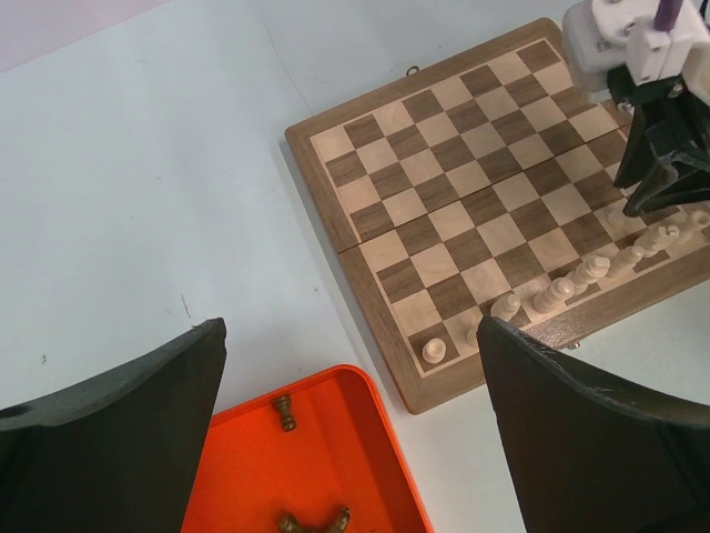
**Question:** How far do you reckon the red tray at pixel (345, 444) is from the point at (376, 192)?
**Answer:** 211 millimeters.

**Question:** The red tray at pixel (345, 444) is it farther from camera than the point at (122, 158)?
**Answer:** No.

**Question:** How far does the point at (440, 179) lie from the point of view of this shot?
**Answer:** 379 millimeters.

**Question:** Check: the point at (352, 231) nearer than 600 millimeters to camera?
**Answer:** Yes.

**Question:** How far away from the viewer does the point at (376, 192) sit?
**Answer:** 383 millimeters.

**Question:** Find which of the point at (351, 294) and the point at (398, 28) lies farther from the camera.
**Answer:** The point at (398, 28).

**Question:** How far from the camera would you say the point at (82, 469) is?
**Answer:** 72 millimeters.

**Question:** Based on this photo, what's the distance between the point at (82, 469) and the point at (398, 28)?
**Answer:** 506 millimeters.

